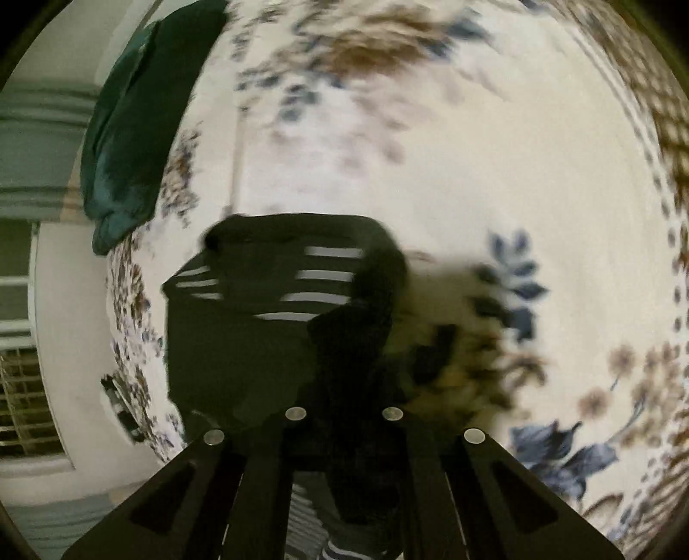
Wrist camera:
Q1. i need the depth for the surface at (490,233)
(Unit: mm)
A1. 132 mm

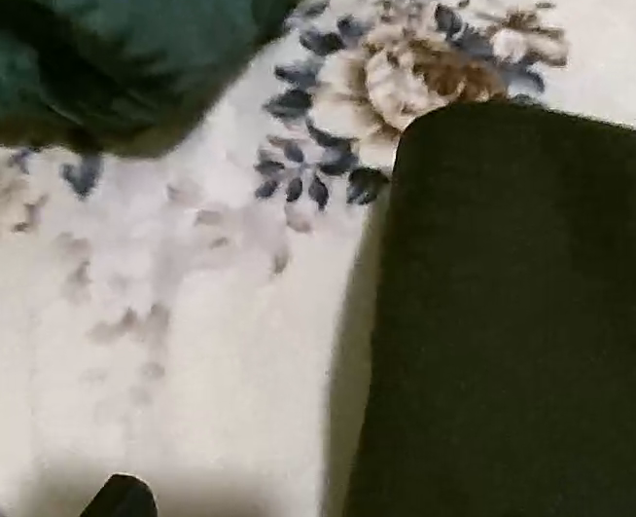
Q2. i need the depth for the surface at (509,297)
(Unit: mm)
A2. 197 mm

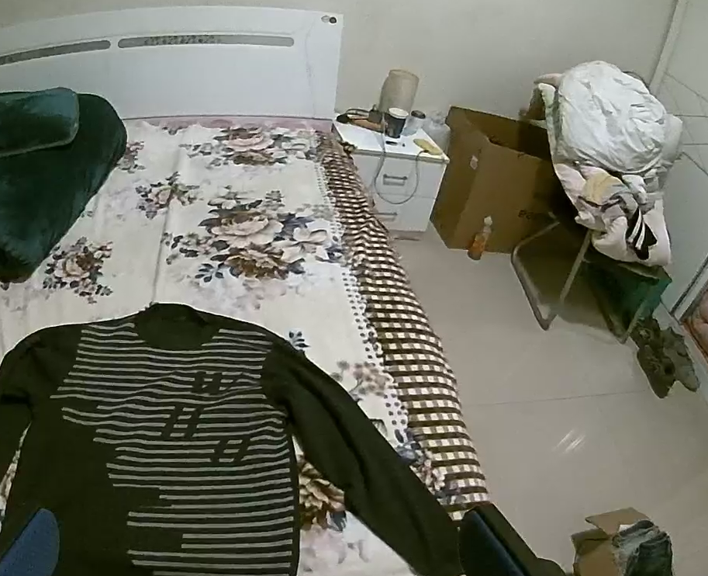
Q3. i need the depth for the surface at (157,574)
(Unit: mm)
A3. 552 mm

